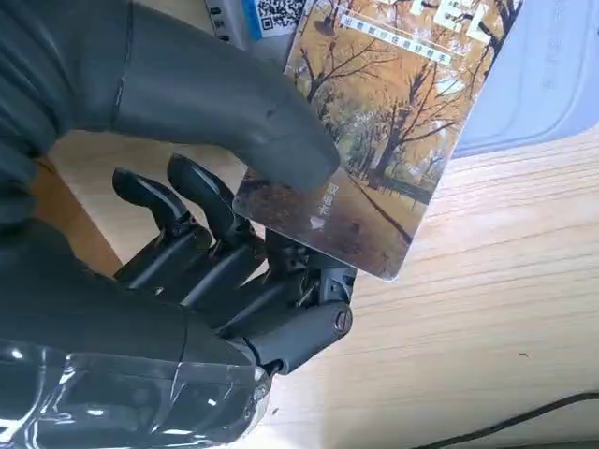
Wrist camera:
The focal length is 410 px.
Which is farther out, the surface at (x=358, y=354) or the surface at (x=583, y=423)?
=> surface at (x=583, y=423)
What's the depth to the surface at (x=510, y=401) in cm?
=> 28.3
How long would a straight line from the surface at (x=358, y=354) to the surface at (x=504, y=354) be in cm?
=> 9.3
